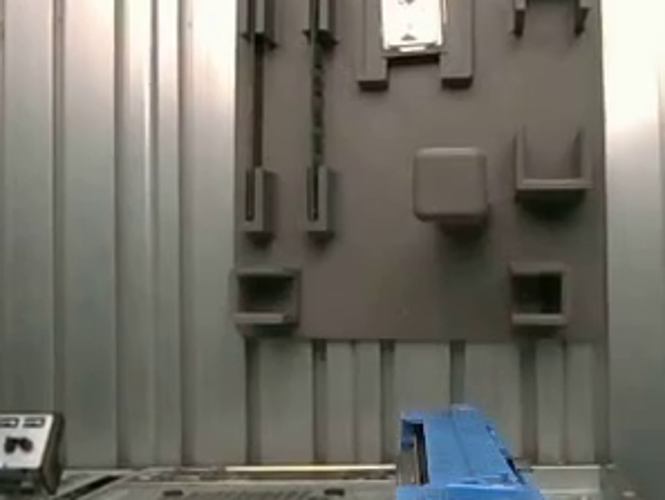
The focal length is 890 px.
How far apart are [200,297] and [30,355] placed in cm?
11.3

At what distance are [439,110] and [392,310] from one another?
0.115 metres

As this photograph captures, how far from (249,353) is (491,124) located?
7.48 inches

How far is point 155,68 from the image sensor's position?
0.541 metres

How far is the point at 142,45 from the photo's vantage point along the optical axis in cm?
54.4

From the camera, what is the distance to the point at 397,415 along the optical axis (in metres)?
0.499

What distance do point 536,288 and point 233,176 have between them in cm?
18.8

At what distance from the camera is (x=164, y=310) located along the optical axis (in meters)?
0.531

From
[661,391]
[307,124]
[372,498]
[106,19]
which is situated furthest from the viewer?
[106,19]

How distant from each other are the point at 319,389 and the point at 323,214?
0.102 m

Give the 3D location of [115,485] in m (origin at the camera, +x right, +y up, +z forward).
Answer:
(-0.116, -0.126, 0.479)

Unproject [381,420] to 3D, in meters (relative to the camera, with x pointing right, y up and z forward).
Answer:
(0.028, -0.097, 0.501)

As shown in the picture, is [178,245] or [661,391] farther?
[178,245]

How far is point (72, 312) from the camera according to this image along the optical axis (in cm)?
54.2

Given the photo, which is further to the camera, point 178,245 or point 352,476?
point 178,245

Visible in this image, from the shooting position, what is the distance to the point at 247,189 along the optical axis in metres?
0.501

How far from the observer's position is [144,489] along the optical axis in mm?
460

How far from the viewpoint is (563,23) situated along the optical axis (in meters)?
0.490

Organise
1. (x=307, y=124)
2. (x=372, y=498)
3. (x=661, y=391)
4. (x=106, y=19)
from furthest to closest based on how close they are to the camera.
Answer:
(x=106, y=19)
(x=307, y=124)
(x=661, y=391)
(x=372, y=498)

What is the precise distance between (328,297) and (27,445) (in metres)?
0.180

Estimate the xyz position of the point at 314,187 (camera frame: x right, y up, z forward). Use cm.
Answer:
(-0.9, 3.4, 49.3)

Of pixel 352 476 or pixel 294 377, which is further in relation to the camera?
pixel 294 377

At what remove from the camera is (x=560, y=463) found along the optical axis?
0.479 meters
